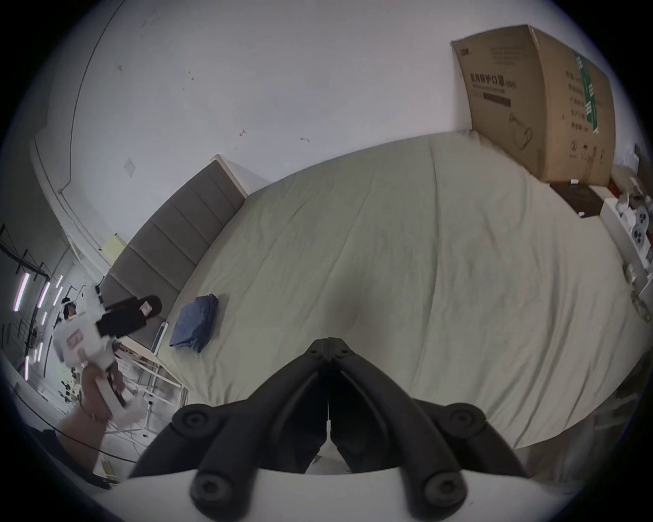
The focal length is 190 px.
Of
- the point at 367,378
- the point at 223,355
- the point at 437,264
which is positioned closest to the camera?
the point at 367,378

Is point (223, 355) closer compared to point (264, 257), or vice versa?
point (223, 355)

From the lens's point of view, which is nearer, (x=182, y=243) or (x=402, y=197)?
(x=402, y=197)

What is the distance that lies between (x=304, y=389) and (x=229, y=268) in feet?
2.273

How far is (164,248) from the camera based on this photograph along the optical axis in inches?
28.17

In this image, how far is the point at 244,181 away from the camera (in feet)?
4.012

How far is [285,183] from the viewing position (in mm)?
1037

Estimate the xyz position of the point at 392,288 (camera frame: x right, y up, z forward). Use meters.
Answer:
(0.124, -0.050, 0.344)

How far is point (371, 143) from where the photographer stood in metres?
0.914

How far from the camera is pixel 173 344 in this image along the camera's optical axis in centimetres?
47.8

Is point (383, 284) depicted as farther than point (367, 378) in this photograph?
Yes

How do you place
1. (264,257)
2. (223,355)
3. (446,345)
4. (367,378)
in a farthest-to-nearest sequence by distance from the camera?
(264,257), (223,355), (446,345), (367,378)

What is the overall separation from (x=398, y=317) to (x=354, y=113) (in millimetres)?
994

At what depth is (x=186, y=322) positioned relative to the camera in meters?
0.507

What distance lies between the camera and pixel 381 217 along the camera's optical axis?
0.486 m

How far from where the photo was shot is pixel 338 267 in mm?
436

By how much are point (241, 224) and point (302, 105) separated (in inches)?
28.15

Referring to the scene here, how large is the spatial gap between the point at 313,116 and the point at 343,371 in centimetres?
112.9

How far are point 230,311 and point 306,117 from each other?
99.9 cm

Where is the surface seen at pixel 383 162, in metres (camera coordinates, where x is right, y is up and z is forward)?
(0.236, 0.405, 0.707)

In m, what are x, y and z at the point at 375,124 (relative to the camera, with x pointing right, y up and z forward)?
(0.258, 0.717, 0.828)

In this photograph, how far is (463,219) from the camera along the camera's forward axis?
1.207ft

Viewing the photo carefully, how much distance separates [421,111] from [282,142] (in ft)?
2.616
